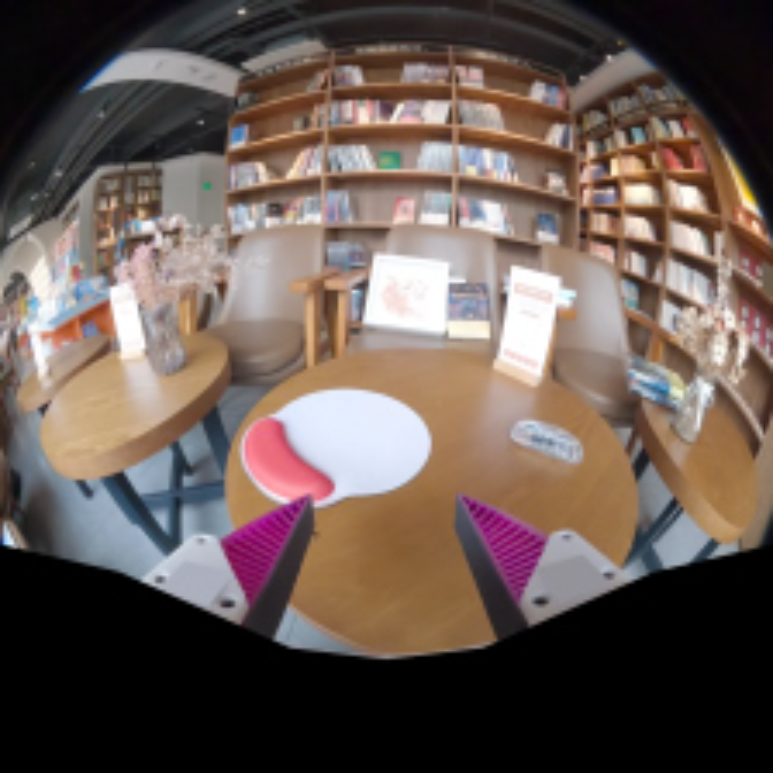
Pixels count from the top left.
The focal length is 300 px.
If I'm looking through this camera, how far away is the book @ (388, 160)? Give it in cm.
173.9

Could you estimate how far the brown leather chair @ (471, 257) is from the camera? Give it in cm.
109.8

